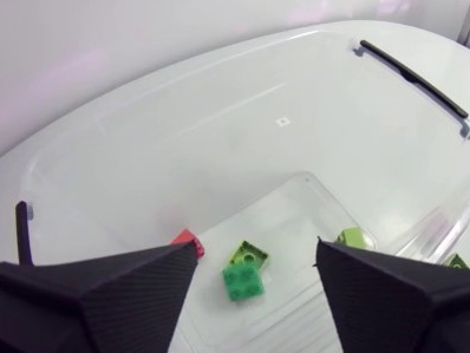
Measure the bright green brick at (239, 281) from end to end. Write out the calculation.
Actual size ~ 3.3 cm
Edge pixels: (225, 285), (259, 276)
Size in the image = sqrt((259 - 225)**2 + (285 - 276)**2) = 35 px
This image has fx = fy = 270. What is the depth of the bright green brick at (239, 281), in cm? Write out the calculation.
Depth = focal length * actual size / size in the image = 270 * 3.3 / 35 = 25.5 cm
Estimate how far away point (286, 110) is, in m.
0.243
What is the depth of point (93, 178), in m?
0.171
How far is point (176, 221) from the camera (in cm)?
25.4
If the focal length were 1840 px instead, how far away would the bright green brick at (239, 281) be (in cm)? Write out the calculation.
Depth = focal length * actual size / size in the image = 1840 * 3.3 / 35 = 173.5 cm
